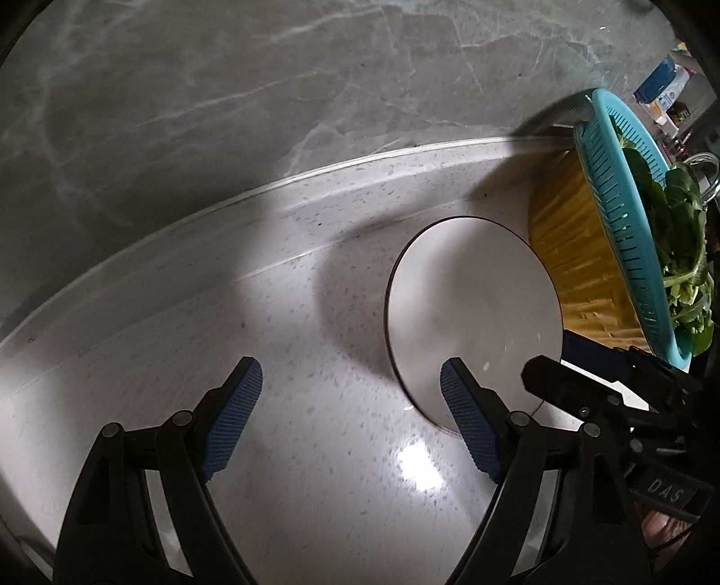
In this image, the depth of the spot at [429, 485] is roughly 188 millimeters.
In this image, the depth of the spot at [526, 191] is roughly 297 millimeters.
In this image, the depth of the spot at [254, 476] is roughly 172 millimeters.
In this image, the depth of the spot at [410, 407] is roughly 207 millimeters.
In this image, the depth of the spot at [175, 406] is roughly 177 millimeters.
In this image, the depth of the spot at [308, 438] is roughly 189 millimeters.
